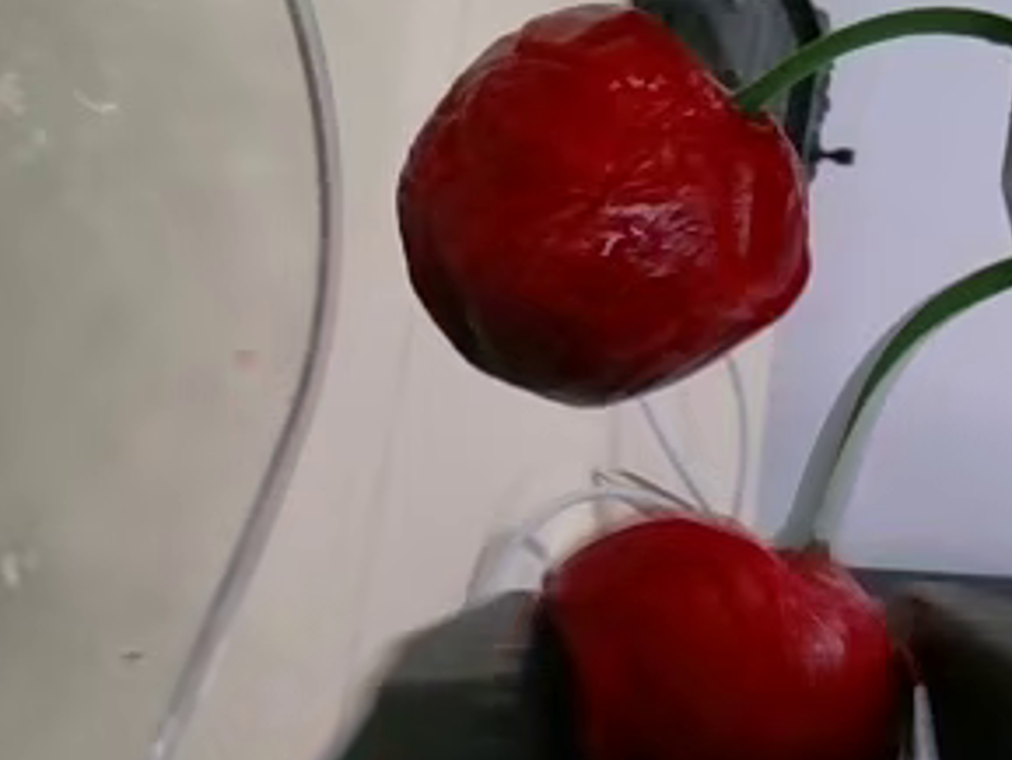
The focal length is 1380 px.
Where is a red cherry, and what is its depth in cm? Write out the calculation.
Pixel: (600, 218)
Edges: (459, 79), (729, 349)
Size in the image = sqrt((729 - 459)^2 + (349 - 79)^2) = 382 px
Physical size ≈ 2.8 cm
Distance = focal length * physical size / size in the image = 1380 * 2.8 / 382 = 10.1 cm
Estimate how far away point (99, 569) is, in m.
0.226
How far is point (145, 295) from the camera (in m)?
0.235
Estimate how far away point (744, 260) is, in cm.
10.2
